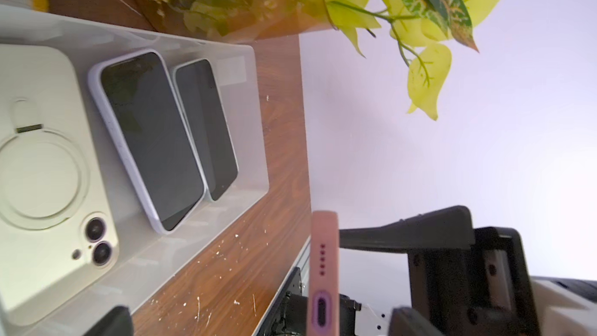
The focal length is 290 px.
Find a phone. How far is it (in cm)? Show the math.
Pixel: (129, 82)
Endpoints: (120, 57), (179, 222)
Size in pixels = sqrt((179 - 120)^2 + (222 - 57)^2) = 175 px
Actual size ≈ 15.4 cm
Depth = focal length * actual size / size in pixels = 290 * 15.4 / 175 = 25.5 cm
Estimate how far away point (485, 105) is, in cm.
60.7
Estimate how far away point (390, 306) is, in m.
0.785
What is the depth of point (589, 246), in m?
0.572
